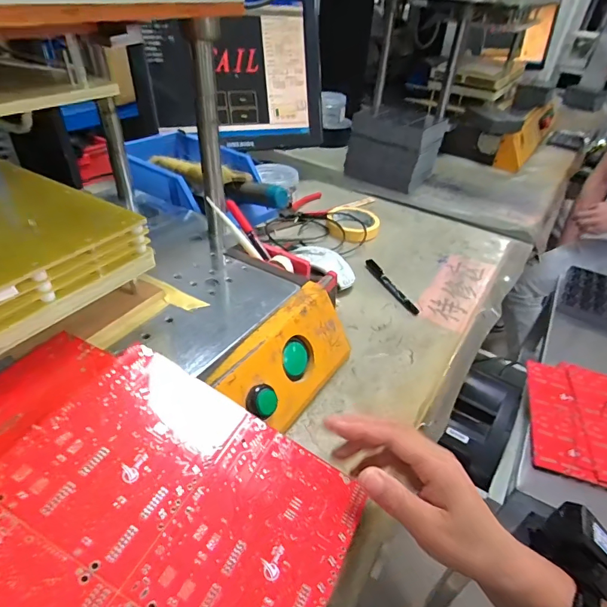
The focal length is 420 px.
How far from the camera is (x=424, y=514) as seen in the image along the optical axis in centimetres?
26.4

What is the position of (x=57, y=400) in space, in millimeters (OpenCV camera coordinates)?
(-187, 75, 317)

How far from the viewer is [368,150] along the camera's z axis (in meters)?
0.931

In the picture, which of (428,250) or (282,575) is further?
(428,250)

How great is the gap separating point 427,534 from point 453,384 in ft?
0.832

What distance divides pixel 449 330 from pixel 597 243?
0.920m

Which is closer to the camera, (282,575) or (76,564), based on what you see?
(76,564)

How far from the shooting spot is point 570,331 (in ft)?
2.718

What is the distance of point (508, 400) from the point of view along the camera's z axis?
623mm

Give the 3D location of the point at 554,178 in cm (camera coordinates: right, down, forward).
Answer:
(63.3, -31.2, 106.3)

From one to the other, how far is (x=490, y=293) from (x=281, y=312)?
1.181 ft

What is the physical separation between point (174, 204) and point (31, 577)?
514 millimetres

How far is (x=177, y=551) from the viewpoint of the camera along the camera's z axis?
0.237 m

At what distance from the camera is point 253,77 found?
81.8 centimetres

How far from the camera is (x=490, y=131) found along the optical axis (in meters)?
1.020

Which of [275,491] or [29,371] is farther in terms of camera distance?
[29,371]

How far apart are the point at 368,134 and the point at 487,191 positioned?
28.8 cm

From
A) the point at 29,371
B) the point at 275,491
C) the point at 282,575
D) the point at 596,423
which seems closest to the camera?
the point at 282,575

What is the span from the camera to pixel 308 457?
11.72 inches

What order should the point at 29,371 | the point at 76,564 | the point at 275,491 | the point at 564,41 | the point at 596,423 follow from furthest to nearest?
the point at 564,41, the point at 596,423, the point at 29,371, the point at 275,491, the point at 76,564

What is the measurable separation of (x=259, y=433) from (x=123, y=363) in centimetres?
11.3

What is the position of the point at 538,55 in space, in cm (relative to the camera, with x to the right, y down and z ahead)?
(93.4, -97.6, 170.2)

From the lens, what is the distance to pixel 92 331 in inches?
15.22
